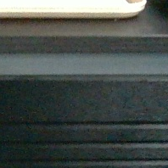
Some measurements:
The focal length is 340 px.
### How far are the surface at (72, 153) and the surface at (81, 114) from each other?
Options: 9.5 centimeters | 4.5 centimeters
4.5 centimeters

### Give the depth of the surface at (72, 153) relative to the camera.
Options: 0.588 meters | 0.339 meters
0.339 meters

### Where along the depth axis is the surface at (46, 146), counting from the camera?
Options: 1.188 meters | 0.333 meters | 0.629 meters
0.333 meters

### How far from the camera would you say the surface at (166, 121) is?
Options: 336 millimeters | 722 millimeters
336 millimeters

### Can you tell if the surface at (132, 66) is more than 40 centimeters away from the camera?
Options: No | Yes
No

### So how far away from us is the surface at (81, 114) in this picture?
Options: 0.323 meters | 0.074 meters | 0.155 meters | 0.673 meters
0.323 meters

